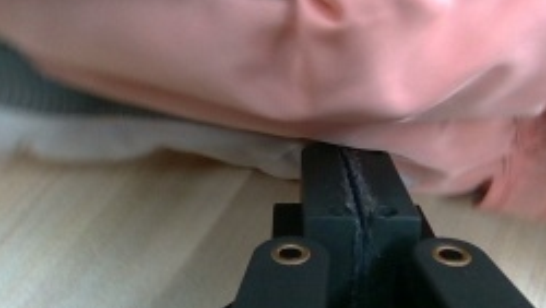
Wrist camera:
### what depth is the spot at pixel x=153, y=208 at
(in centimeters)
Around 12.1 centimeters.

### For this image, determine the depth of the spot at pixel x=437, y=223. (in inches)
Around 4.4 inches.

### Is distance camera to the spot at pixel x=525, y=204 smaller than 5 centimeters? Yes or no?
No.

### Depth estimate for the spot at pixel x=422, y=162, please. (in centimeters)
Around 9.5 centimeters.

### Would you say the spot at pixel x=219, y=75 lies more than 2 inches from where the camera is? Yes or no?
Yes.

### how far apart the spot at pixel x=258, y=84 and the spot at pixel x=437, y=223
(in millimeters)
Around 55 millimeters.

